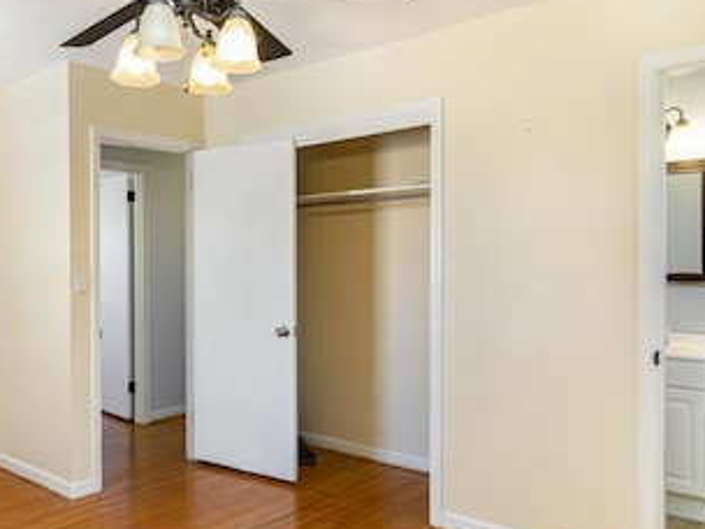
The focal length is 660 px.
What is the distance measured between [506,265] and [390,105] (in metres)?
1.03

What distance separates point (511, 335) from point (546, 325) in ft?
0.53

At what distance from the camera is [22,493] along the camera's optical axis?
350 centimetres

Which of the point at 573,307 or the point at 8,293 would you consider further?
the point at 8,293

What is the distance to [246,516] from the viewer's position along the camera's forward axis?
11.0 feet

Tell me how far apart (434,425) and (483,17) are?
1.97 m

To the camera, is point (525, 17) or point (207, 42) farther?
point (525, 17)

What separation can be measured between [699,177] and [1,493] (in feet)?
14.1

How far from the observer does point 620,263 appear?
2.97 m

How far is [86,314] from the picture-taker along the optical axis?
355 centimetres

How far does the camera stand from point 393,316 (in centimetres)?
444

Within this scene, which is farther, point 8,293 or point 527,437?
point 8,293

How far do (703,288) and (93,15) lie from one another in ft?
11.6

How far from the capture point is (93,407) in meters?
3.57

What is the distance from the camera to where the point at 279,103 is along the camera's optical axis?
13.0 ft

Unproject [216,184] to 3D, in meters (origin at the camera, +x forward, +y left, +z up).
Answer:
(4.11, 0.88, 0.51)

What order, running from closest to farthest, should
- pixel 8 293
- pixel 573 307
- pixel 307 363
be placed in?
1. pixel 573 307
2. pixel 8 293
3. pixel 307 363

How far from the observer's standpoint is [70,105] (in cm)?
349

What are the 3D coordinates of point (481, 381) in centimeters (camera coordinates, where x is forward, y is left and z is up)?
(329, -58, -56)

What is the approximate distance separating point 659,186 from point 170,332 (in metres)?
3.83

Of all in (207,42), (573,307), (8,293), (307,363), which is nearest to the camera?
(207,42)

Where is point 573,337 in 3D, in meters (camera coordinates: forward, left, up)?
(3.06, -0.92, -0.32)

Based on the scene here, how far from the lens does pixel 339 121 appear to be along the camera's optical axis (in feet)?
12.2
